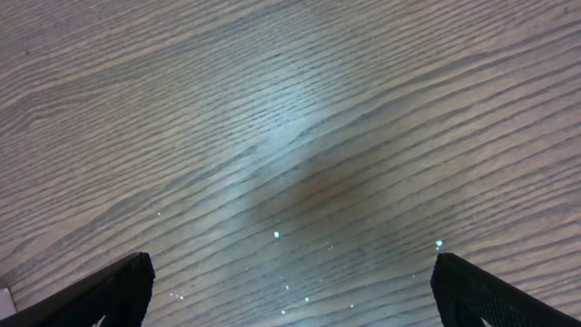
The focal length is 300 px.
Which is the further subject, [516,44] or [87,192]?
[87,192]

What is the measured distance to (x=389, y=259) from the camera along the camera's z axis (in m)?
0.21

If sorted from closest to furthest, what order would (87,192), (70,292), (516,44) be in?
(70,292) < (516,44) < (87,192)

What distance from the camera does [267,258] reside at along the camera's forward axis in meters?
0.22

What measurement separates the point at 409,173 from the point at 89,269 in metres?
0.25

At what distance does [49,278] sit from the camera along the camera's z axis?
231 millimetres

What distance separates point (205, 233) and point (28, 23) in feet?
0.69

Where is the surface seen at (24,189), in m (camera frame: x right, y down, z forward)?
(-0.208, 0.021, 0.230)

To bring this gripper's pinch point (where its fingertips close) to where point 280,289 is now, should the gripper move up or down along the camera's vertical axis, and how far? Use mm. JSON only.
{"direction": "down", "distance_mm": 59}

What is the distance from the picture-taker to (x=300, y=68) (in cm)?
21.1

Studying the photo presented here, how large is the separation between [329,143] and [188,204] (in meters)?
0.12

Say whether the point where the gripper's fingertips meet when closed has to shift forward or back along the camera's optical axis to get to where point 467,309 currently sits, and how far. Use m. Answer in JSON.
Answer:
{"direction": "back", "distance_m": 0.017}

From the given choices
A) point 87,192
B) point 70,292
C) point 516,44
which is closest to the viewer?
point 70,292

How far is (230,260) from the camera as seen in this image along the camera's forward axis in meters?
0.22

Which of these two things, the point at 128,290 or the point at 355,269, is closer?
the point at 128,290

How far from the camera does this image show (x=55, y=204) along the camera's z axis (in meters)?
0.23

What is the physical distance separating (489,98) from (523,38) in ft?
0.15

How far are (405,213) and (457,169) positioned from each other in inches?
1.86

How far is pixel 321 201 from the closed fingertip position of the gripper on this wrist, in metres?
0.12

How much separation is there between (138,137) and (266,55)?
0.373 ft

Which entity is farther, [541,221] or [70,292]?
[541,221]

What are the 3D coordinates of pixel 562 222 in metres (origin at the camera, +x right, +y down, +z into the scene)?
(0.191, 0.042, 0.203)

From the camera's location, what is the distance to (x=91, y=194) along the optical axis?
226mm

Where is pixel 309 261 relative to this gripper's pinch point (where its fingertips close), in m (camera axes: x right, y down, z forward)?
(0.016, 0.038, 0.121)

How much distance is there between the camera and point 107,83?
22.2cm

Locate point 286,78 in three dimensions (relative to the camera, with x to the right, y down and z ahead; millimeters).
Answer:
(-1, -60, 212)

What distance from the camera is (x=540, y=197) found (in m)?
0.20
